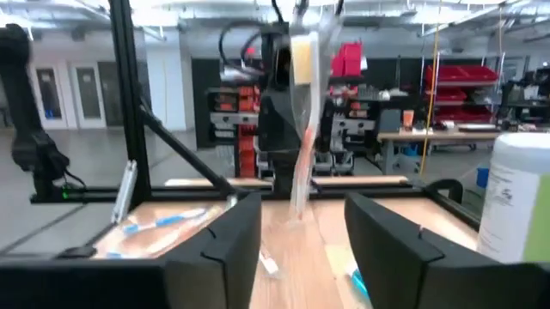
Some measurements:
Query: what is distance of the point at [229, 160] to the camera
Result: 2.98 m, roughly.
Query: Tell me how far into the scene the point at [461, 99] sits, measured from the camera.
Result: The depth is 4.12 m.
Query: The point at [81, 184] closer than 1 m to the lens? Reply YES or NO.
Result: YES.
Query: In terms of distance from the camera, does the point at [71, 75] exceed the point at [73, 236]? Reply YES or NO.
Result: YES.
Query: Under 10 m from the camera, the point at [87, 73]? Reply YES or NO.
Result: YES.
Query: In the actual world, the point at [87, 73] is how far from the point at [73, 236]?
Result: Best guess: 3.48 m.
